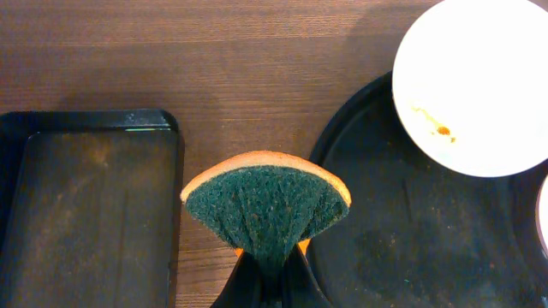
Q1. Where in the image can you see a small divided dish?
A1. I'd need a view that shows the small divided dish, and this one doesn't.

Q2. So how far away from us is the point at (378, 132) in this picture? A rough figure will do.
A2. The point at (378, 132) sits 303 mm from the camera.

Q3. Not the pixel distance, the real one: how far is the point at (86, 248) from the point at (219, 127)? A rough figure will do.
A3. Taking depth into account, the point at (86, 248) and the point at (219, 127) are 180 mm apart.

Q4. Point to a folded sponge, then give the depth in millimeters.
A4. (265, 204), 75 mm

